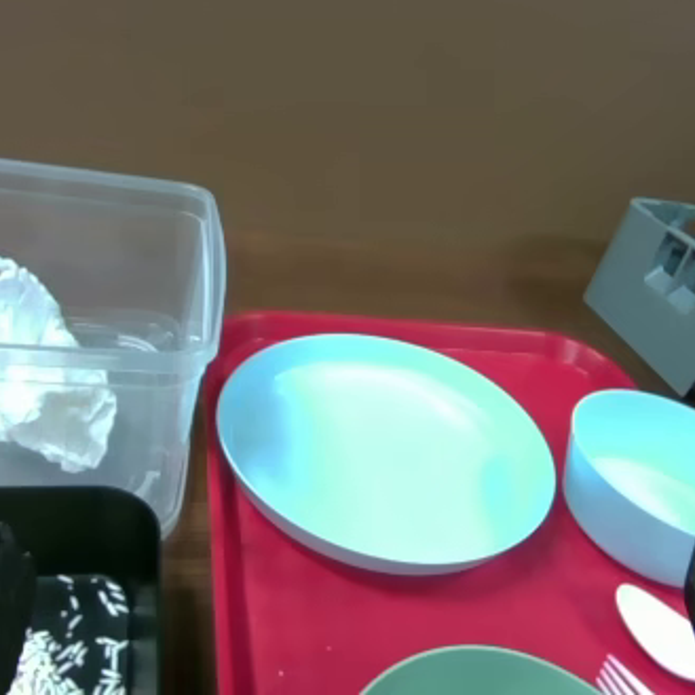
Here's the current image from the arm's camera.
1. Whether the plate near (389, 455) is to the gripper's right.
Yes.
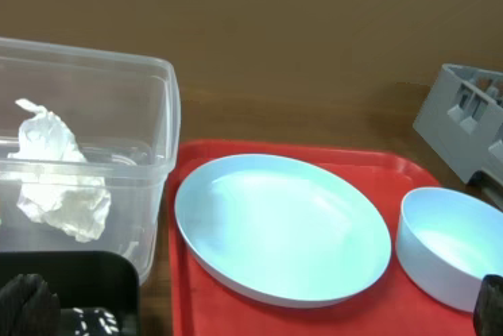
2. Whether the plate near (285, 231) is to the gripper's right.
Yes.
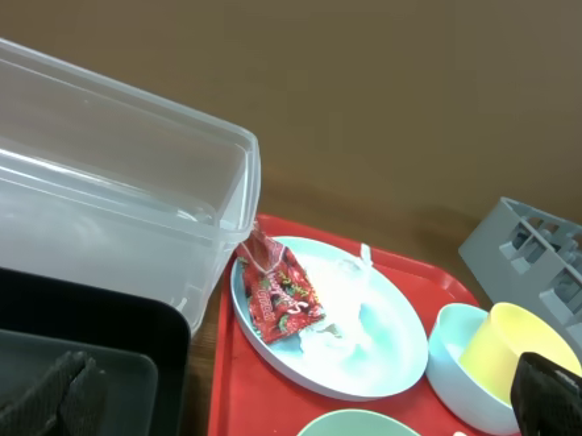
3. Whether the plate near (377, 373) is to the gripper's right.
Yes.
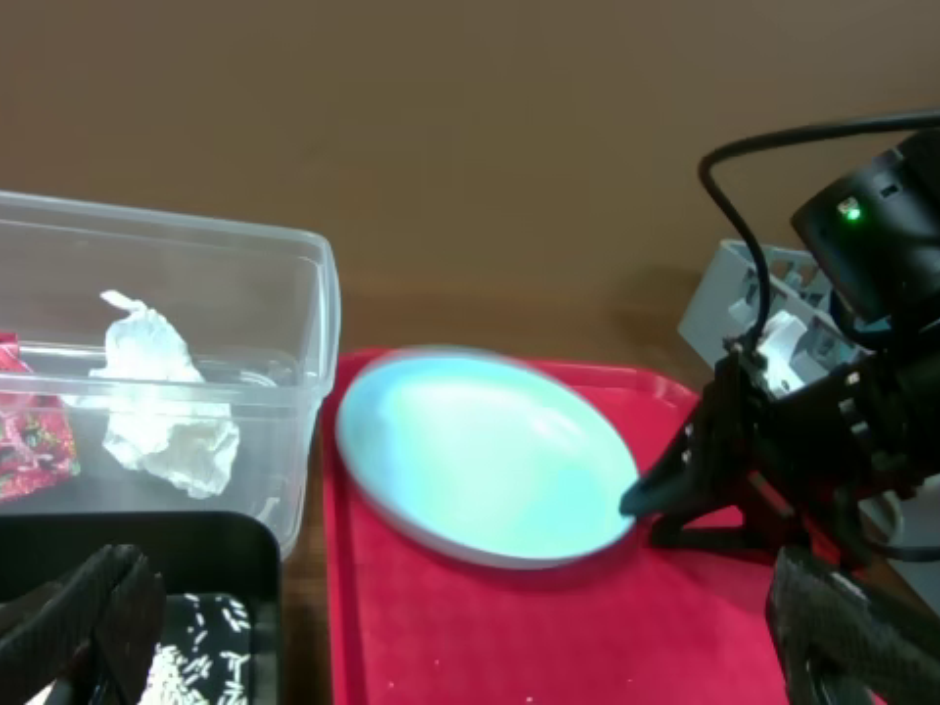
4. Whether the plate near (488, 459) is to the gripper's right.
Yes.
